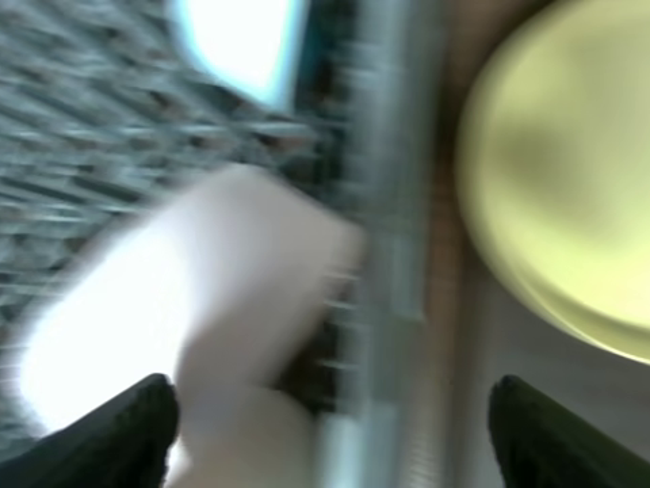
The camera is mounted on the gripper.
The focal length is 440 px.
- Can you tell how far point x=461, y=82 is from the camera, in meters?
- It's about 0.241 meters away.
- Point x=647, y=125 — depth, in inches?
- Looks like 8.3 inches.
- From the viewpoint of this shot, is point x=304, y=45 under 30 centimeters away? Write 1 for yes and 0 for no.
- 1
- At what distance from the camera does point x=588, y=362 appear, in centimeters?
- It's about 20.7 centimeters away.
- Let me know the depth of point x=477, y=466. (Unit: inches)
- Looks like 8.5 inches.
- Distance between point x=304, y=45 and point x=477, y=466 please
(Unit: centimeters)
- About 21.7 centimeters, straight-line.
